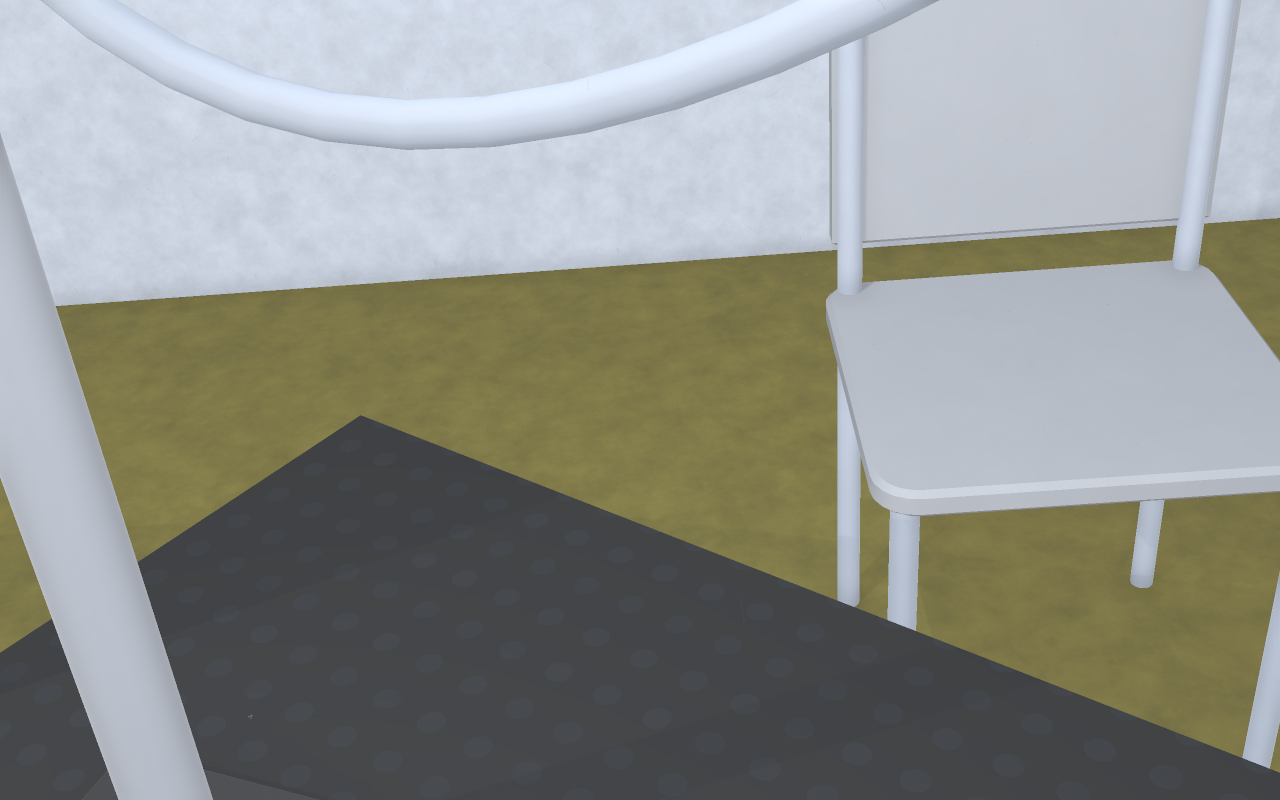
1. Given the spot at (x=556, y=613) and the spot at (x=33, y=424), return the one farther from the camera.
The spot at (x=556, y=613)
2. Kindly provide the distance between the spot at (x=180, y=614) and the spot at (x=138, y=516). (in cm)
~166.1cm
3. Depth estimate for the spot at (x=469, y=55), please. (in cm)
~258.0cm
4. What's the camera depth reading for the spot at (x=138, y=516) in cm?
~221.9cm
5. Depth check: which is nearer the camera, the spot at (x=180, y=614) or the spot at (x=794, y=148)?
The spot at (x=180, y=614)
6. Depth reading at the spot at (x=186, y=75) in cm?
~32.1cm
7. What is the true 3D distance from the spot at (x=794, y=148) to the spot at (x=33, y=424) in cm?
~237.4cm
